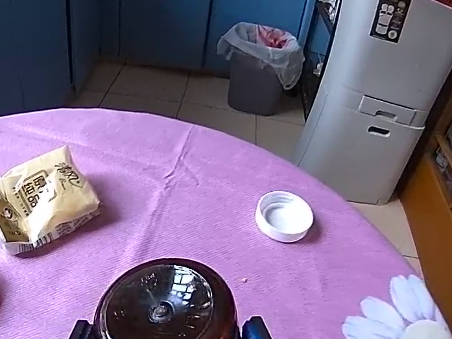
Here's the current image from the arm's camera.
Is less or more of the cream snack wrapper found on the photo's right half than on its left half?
less
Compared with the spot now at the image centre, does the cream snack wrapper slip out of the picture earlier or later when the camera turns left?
later
